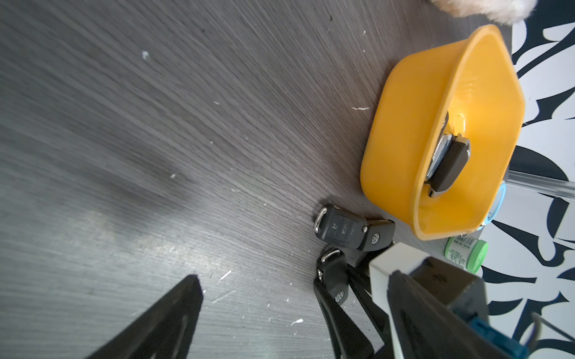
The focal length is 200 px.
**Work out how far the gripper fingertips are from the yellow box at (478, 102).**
~12 in

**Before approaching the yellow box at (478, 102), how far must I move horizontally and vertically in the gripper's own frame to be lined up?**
9 in right and 2 in up

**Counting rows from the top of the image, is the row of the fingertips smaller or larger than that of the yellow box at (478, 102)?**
larger

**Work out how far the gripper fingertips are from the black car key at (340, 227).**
~4 in

